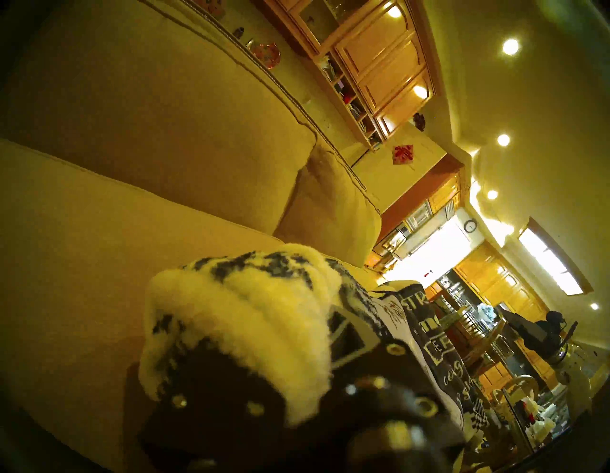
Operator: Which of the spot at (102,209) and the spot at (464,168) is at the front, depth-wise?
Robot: The spot at (102,209).
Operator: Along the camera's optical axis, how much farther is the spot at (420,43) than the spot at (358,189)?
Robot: 1.01 metres.
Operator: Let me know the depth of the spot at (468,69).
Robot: 2.07 metres.
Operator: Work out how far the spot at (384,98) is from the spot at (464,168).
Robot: 2.14 metres.
